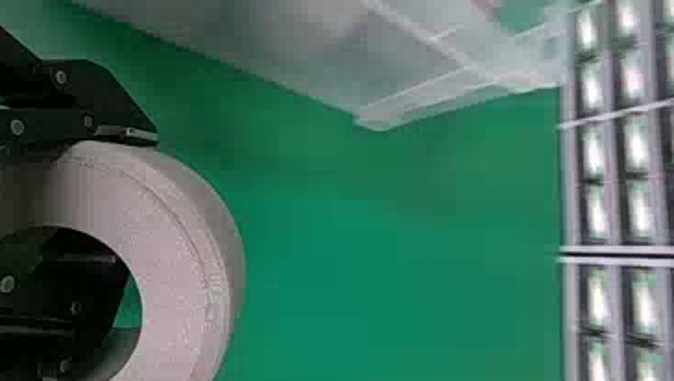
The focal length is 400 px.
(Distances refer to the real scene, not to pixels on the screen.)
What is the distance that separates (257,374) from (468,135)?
0.30 m

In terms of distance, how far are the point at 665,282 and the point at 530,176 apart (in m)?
0.16

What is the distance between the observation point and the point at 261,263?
261 millimetres

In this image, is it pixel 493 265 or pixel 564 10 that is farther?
pixel 493 265

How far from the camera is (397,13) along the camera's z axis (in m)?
0.16

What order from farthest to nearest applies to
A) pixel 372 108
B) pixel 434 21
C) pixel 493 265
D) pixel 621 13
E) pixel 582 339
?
pixel 621 13, pixel 582 339, pixel 493 265, pixel 372 108, pixel 434 21

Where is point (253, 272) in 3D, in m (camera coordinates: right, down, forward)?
(-0.054, 0.053, 0.258)

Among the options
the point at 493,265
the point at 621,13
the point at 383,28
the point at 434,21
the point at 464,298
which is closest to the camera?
the point at 434,21

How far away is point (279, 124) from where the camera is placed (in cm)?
28.0

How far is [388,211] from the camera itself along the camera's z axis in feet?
1.10

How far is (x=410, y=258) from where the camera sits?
0.34m

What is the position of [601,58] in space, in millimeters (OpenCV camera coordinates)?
(328, -165, 508)

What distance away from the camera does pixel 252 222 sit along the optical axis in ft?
0.85

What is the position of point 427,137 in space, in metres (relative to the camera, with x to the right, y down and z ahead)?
(0.083, -0.049, 0.373)

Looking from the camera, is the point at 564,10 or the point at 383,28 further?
the point at 564,10

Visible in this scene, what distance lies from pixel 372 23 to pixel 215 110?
0.12 meters

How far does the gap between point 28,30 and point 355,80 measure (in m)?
0.18

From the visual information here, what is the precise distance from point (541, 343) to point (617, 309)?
86mm

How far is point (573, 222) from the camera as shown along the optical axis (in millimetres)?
501

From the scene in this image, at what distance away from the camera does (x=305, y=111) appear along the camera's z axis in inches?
11.57

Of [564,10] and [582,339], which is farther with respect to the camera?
[582,339]

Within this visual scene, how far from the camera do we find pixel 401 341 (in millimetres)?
328

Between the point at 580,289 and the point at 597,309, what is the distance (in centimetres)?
2.7
